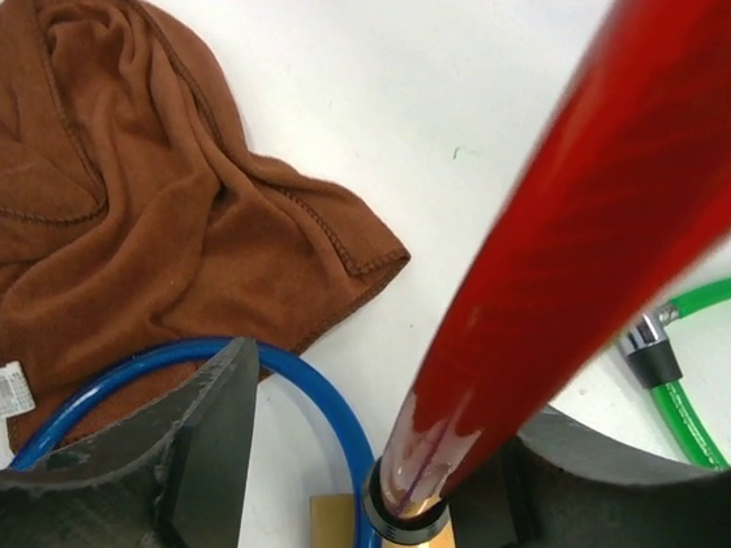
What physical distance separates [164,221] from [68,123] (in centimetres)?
10.9

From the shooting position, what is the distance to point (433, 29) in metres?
0.403

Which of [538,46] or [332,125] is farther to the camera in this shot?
[538,46]

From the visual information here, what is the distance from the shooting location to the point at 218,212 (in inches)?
12.24

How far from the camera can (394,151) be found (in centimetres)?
35.2

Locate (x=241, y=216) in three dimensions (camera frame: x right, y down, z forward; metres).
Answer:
(-0.068, -0.031, 0.307)

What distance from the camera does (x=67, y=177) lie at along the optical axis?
1.046 feet

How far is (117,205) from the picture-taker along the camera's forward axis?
1.023 ft

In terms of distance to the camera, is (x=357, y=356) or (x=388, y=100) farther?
(x=388, y=100)

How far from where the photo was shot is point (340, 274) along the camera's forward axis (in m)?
0.299

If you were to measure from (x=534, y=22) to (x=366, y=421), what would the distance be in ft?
1.018

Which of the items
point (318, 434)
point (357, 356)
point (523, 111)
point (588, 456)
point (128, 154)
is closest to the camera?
point (588, 456)

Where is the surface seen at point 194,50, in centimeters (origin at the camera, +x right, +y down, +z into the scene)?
(-11.1, -14.5, 36.3)

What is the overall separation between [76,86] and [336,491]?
0.978ft

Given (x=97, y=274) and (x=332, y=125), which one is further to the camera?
(x=332, y=125)

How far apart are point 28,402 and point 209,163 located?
0.154m

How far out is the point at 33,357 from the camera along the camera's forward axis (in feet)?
0.873

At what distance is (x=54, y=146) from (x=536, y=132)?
296 millimetres

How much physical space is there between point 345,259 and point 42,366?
16.0cm

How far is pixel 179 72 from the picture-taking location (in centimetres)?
35.0

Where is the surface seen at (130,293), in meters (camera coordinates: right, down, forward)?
(-0.119, 0.010, 0.283)

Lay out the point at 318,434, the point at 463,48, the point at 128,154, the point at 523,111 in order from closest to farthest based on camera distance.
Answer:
the point at 318,434
the point at 128,154
the point at 523,111
the point at 463,48

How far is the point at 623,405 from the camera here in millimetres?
281
